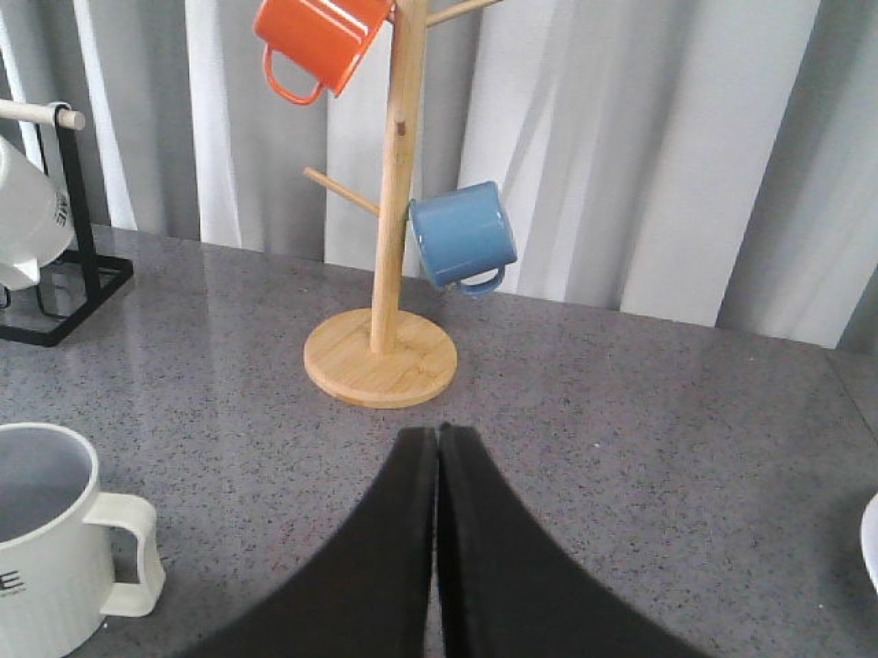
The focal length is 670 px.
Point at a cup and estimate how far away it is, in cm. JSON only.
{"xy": [461, 229], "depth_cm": 49.1}
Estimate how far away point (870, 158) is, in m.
0.581
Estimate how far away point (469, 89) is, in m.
0.631
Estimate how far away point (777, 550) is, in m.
0.458
